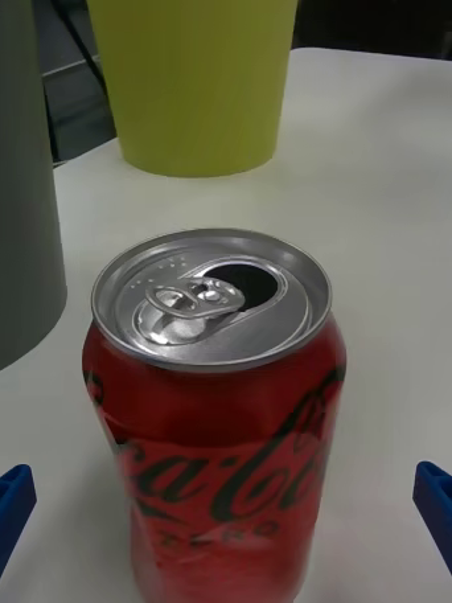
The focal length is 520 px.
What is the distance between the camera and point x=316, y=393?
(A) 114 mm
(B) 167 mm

(A) 114 mm

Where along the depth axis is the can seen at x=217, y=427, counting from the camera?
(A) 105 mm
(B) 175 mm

(A) 105 mm

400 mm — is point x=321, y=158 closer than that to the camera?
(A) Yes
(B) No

(B) No

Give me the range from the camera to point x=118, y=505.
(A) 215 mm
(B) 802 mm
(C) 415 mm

(A) 215 mm

